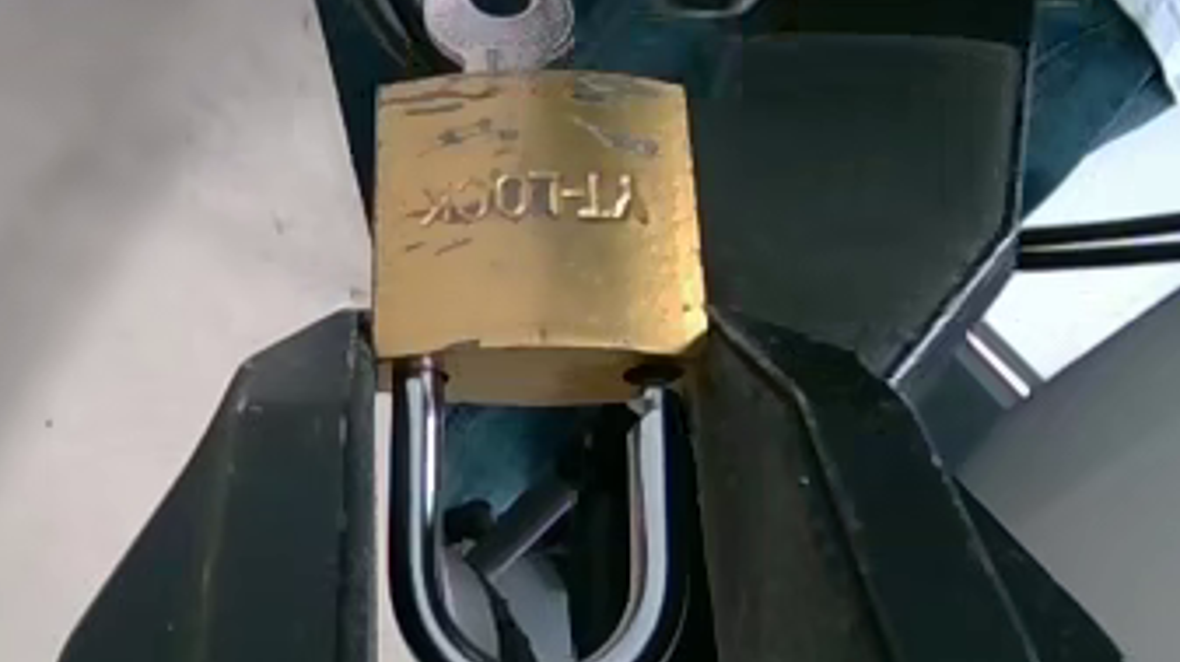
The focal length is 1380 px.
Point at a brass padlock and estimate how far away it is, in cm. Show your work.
Location: (533, 194)
Opposite edges: (540, 71), (540, 404)
Span in pixels = 404 - 71 = 333 px
Physical span ~ 2.4 cm
Depth = focal length * physical span / span in pixels = 1380 * 2.4 / 333 = 9.9 cm
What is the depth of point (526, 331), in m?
0.09
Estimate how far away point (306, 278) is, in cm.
29.7
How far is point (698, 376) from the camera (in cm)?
9.3
